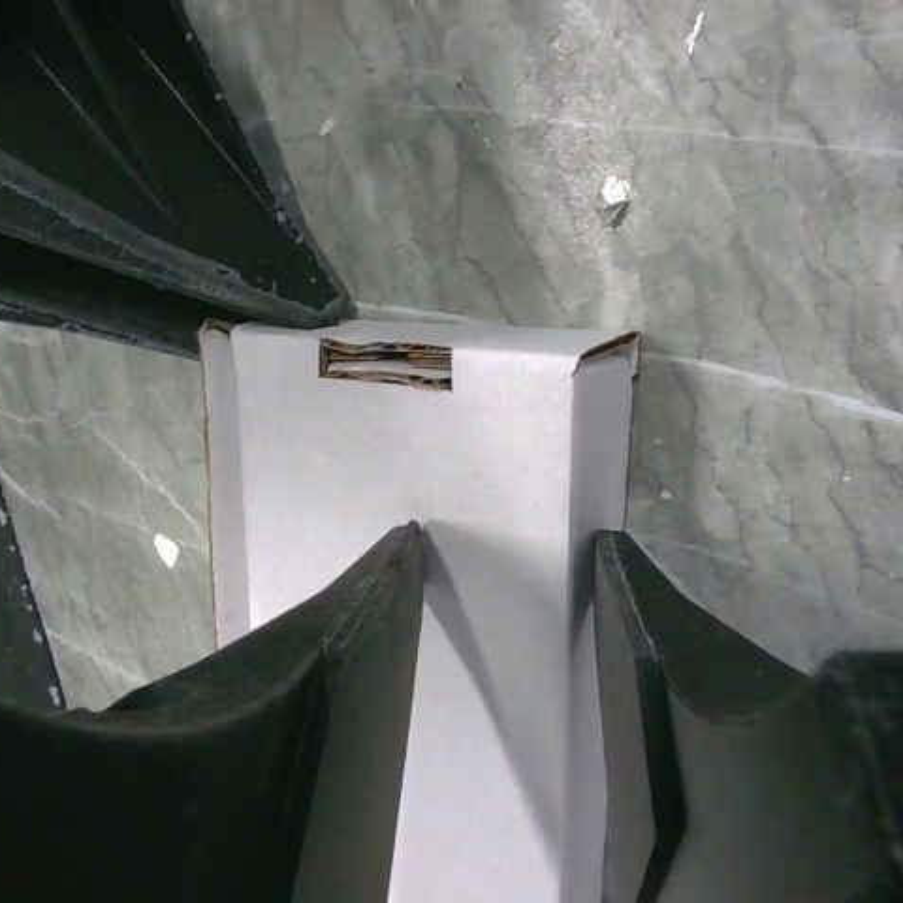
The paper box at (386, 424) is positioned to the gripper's left.
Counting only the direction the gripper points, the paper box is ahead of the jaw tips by 0.6 inches.
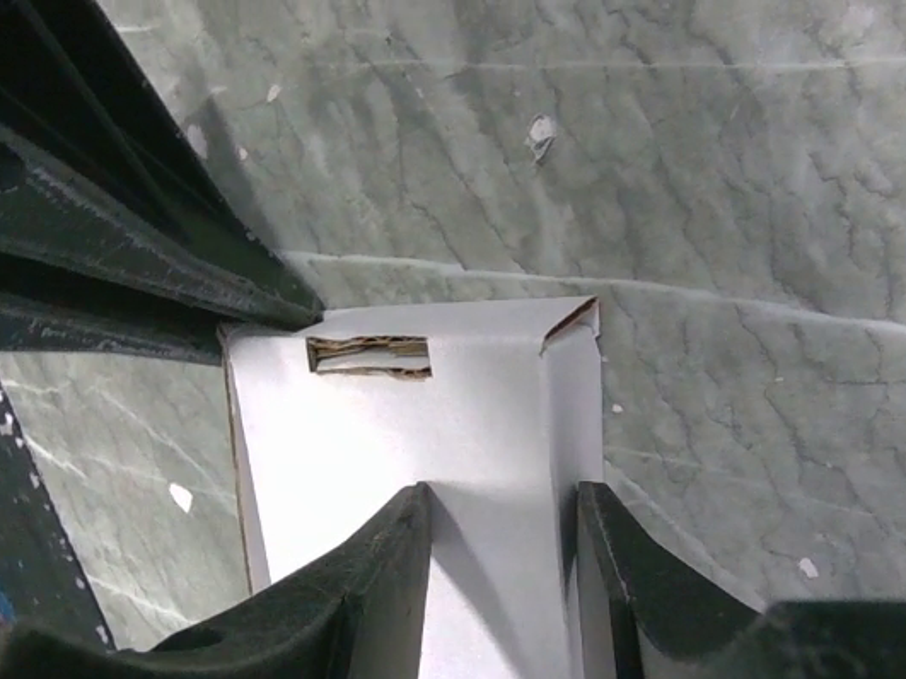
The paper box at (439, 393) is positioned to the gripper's left.
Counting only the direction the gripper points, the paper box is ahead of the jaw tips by 0.3 inches.
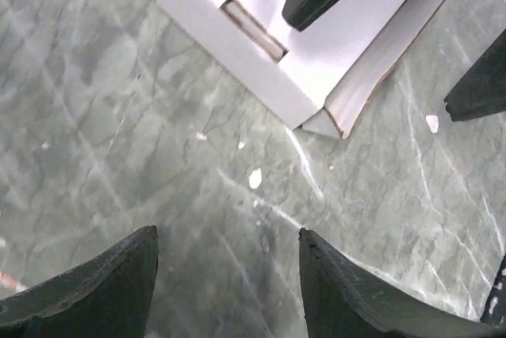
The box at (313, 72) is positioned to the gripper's right.
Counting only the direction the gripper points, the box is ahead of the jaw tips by 2.2 inches.
